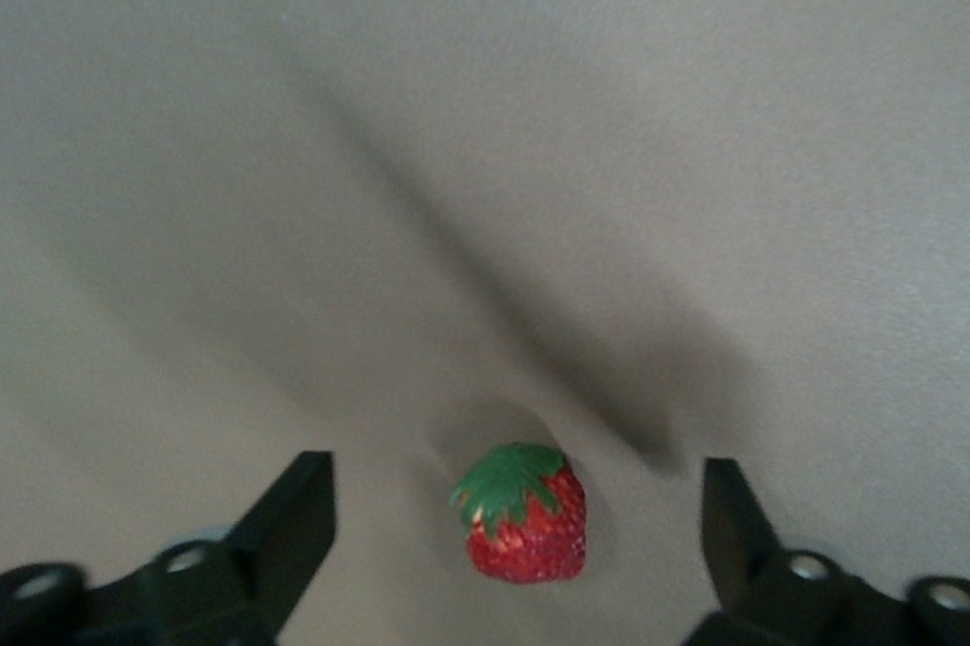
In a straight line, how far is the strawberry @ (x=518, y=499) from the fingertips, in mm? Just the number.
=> 6
